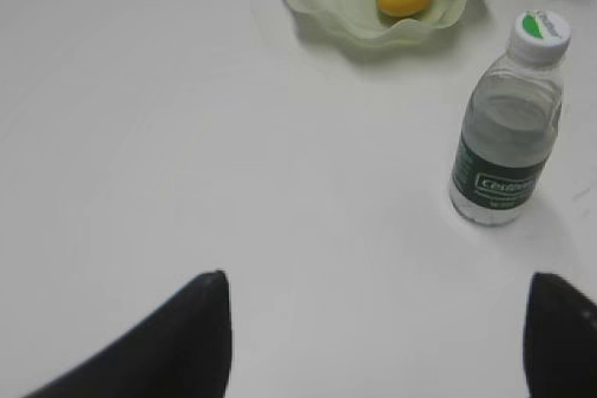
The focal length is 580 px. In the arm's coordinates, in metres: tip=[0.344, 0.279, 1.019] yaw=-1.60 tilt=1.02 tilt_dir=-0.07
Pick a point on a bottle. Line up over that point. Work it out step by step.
Bottle: pixel (509, 132)
Going straight down, the gripper lands: below the picture
Offset right in the picture ≈ 0.093 m
Offset up in the picture ≈ 0.180 m
Picture right, in the arm's axes = (cos(yaw), sin(yaw)) = (cos(-1.60), sin(-1.60)) = (-0.029, -1.000)
Picture up, in the arm's axes = (-sin(yaw), cos(yaw)) = (1.000, -0.029)
Move = offset right × picture right + offset up × picture up = 0.093 × (-0.029, -1.000) + 0.180 × (1.000, -0.029) = (0.177, -0.098) m
Goal = tip + move = (0.344, 0.279) + (0.177, -0.098) = (0.521, 0.181) m
Distance to move = √(0.177² + (-0.098)²) = 0.202 m
Lined up before moving (within 0.02 m)? 0.202 ≥ 0.02, so no
